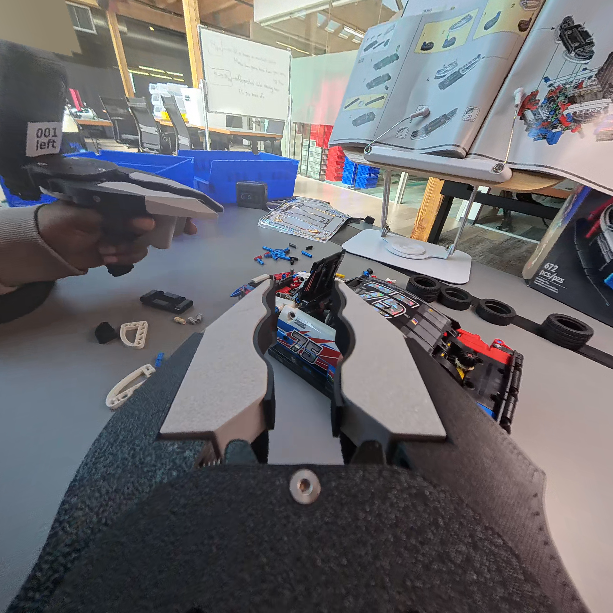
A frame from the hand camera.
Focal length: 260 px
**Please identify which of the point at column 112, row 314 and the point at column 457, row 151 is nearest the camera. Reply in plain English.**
Of the point at column 112, row 314 and the point at column 457, row 151, the lower depth value goes to the point at column 112, row 314.

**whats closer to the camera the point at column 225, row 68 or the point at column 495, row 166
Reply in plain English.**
Between the point at column 225, row 68 and the point at column 495, row 166, the one that comes first in depth is the point at column 495, row 166.

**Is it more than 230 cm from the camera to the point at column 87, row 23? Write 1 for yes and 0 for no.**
1

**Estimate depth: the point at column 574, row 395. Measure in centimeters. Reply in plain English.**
The point at column 574, row 395 lies at roughly 24.2 cm from the camera.

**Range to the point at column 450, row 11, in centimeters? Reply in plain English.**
The camera depth at the point at column 450, row 11 is 36.4 cm.

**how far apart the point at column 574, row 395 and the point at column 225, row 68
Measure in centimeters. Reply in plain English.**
From the point at column 574, row 395 to the point at column 225, row 68 it is 338.0 cm.

